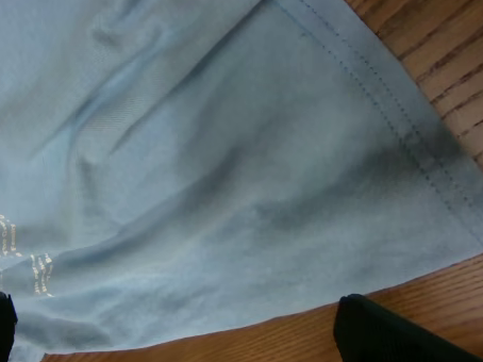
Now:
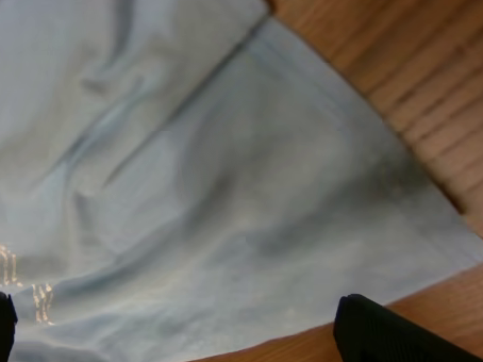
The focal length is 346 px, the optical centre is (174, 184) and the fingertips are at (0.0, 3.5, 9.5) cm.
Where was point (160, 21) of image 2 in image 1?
out of view
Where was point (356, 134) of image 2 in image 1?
[386, 102]
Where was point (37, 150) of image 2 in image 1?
[40, 112]
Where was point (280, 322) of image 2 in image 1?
[288, 299]
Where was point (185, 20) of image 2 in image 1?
out of view
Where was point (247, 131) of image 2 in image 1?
[267, 95]
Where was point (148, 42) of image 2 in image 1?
out of view
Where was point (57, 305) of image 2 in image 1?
[57, 276]
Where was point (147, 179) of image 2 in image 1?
[157, 145]
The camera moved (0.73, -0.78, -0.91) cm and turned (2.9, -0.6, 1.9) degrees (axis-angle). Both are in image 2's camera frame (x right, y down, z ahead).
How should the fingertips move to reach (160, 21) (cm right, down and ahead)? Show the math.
Match in image 1: out of view, so can't triangulate
Estimated depth ≈ 14.7 cm
Right of the camera = (x − centre x) × depth / focal length = (160 − 174) × 14.7 / 346 = -0.6 cm
Down from the camera = (y − centre y) × depth / focal length = (21 − 184) × 14.7 / 346 = -6.9 cm
From the fingertips = (right, down, depth) − fingertips = (-0.6, -6.9, 14.7) − (0.0, 3.5, 9.5) = (-0.6, -10.4, 5.2) cm
Would closing now pinch that exact spot? no
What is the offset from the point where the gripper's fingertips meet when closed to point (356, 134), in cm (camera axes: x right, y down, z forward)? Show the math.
Match in image 1: (386, 102)
Lens distortion: small
Corrected for the turn = (386, 102) rotated by (-2.9, 0.6, -1.9) degrees = (386, 113)
Shift in x = 386 − 356 = 30 px
Pixels from centre = 386 − 174 = 212 px
Depth = (focal length × move right − pixels from centre × move ahead) / shift = (346 × 0.73 − 212 × (-0.91)) / 30 = (252.58 − (-192.92)) / 30 = 445.5 / 30 = 14.8 cm
Right of the camera = (x − centre x) × depth / focal length = (356 − 174) × 14.8 / 346 = 7.8 cm
Down from the camera = (y − centre y) × depth / focal length = (134 − 184) × 14.8 / 346 = -2.1 cm
From the fingertips = (right, down, depth) − fingertips = (7.8, -2.1, 14.8) − (0.0, 3.5, 9.5) = (7.8, -5.6, 5.3) cm
Would closing now pinch that exact spot? no
